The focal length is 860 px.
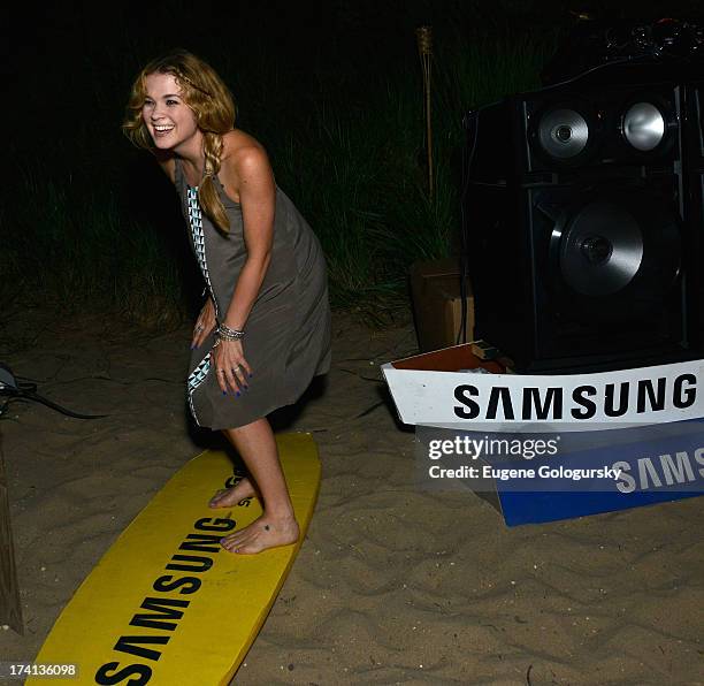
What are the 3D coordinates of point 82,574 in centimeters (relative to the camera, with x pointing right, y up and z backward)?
(-78, -67, -248)

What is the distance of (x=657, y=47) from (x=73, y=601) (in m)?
2.41

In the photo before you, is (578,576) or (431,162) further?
(431,162)

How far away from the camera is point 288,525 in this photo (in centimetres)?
251

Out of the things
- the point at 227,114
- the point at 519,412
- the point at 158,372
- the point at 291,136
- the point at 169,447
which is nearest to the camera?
the point at 227,114

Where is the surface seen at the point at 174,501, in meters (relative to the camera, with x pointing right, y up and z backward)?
(-0.58, -0.52, -2.81)

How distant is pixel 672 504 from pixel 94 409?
2355 mm

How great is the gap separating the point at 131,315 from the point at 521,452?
2.86 m

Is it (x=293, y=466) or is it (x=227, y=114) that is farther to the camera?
(x=293, y=466)

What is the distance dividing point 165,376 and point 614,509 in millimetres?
2278

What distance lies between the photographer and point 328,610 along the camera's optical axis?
89.0 inches

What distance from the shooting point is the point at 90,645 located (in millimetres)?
2074

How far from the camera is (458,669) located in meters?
2.00

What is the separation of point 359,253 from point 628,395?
2.39m

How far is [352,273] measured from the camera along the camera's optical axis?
15.8 feet

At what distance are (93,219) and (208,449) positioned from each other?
262 cm

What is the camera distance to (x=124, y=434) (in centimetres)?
342

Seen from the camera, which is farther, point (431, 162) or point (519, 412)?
point (431, 162)

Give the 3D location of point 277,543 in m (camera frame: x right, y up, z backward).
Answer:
(-0.21, -0.58, -2.48)

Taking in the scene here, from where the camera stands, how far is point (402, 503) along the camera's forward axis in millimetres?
2781

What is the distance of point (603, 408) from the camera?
8.73 ft

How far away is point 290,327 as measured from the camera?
234cm

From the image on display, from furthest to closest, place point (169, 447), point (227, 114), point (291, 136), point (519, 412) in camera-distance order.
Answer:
point (291, 136)
point (169, 447)
point (519, 412)
point (227, 114)
